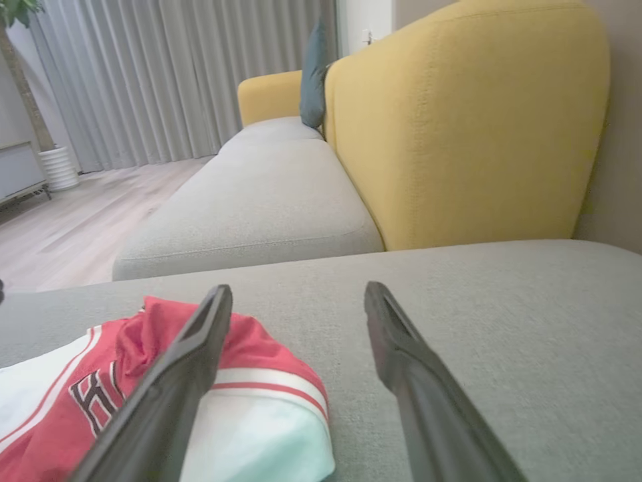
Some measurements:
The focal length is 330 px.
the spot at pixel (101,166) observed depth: 12.1 feet
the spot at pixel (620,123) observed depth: 1.7 feet
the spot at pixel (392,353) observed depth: 0.3 feet
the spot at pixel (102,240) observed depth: 5.5 feet
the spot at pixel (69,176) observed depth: 9.7 feet
